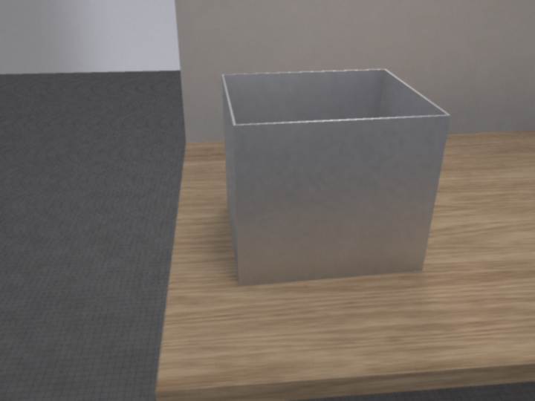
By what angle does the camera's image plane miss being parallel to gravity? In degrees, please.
about 28 deg
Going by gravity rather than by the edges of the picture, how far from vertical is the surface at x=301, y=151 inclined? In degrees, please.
about 0 deg
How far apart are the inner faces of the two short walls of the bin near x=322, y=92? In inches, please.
about 9 inches
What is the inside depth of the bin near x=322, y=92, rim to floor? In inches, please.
about 8 inches
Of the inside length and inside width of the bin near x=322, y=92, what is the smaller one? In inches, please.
about 8 inches
